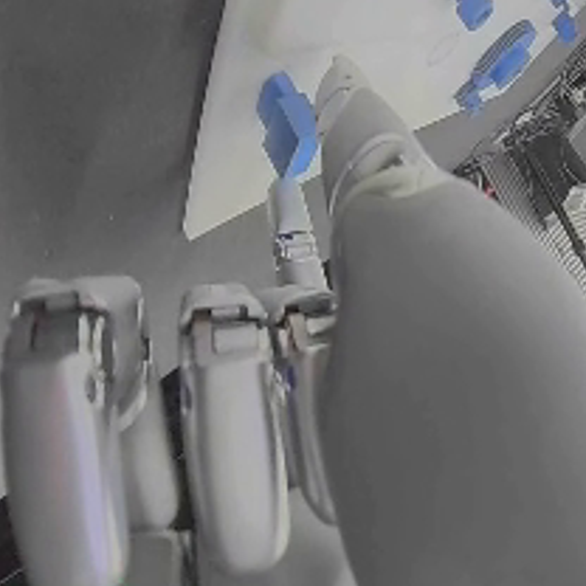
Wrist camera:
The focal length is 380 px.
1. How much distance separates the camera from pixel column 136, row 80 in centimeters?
10.3
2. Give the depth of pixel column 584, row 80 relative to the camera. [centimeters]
61.7
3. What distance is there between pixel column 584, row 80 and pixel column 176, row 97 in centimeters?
90.4
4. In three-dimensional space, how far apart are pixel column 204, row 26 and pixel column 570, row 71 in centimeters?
79.2
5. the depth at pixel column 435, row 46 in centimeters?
18.0
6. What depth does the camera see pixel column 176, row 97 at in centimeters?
12.0
